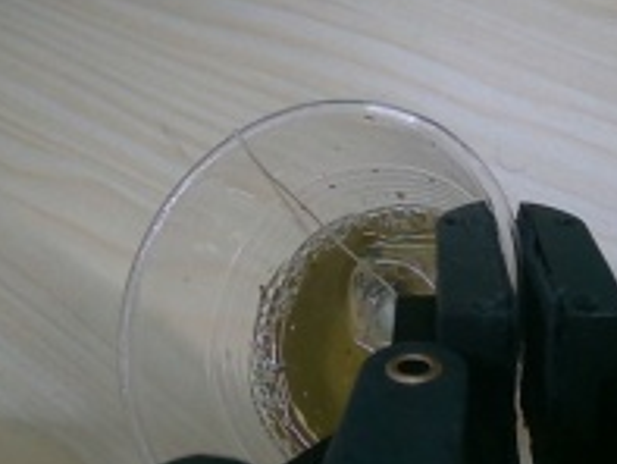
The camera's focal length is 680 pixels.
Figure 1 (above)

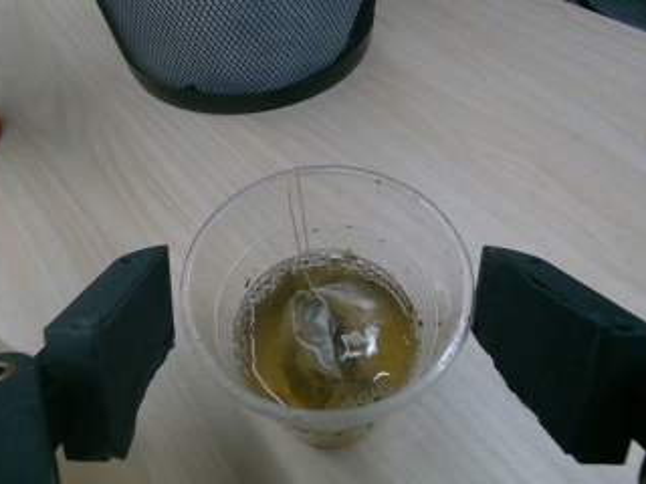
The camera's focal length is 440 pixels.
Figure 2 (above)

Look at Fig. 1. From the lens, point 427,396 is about 69 millimeters away.
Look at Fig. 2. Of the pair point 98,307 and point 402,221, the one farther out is point 402,221.
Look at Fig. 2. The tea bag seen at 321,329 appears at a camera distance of 143 millimeters.
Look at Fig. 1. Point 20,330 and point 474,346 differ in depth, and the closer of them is point 474,346.
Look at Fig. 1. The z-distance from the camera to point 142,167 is 259 millimeters.
